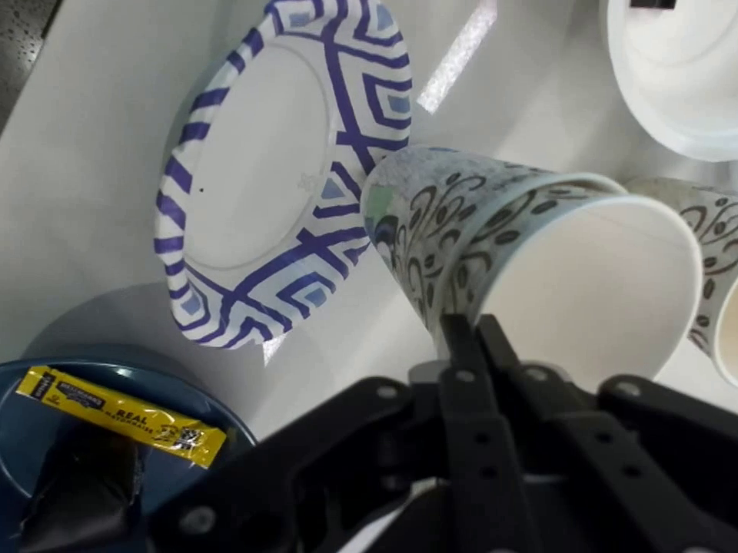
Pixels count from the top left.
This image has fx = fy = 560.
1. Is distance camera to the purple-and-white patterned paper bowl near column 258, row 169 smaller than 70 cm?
Yes
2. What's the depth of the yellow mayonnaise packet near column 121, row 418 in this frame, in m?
The yellow mayonnaise packet near column 121, row 418 sits about 0.308 m away.
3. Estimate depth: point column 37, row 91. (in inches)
I'd estimate 9.9 in.
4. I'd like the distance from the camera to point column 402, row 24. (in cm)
It's roughly 27.1 cm from the lens.
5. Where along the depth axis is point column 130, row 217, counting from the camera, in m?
Around 0.280 m.
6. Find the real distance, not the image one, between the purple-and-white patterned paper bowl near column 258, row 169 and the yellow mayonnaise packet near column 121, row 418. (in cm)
It comes to 15.7 cm.
